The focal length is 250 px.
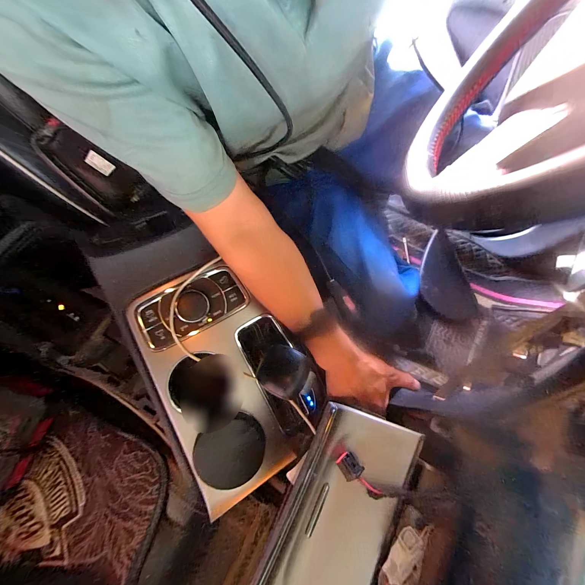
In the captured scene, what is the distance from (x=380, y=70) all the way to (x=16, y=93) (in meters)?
0.545

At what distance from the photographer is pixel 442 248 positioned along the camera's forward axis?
82.9cm

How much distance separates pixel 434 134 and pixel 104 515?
2.333 feet

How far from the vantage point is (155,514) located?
1.207 ft

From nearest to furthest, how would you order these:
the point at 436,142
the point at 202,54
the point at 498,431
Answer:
the point at 202,54
the point at 498,431
the point at 436,142

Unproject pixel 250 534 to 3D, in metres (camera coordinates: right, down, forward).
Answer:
(-0.102, 0.591, 0.616)

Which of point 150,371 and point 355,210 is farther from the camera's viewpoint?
point 355,210

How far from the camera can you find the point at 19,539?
15.14 inches

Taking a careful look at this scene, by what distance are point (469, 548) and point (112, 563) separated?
0.455 metres

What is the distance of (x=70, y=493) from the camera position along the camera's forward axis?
0.396 metres

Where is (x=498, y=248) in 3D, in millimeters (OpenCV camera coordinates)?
(647, -137, 796)

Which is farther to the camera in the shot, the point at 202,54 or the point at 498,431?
the point at 498,431

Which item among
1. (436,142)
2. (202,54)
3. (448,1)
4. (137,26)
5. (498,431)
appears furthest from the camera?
(448,1)

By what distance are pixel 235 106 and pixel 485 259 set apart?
0.908m

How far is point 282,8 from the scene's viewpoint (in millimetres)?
201

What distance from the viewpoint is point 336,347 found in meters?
0.348

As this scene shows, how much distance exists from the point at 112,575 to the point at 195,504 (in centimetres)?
12.5

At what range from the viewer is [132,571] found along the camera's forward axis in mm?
350

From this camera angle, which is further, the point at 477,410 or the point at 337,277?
the point at 337,277

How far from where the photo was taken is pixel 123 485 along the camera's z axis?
1.254 ft

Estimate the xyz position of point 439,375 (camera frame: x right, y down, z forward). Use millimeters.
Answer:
(359, 203, 620)

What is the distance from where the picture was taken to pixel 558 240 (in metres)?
0.671

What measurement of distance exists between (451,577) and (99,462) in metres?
0.489
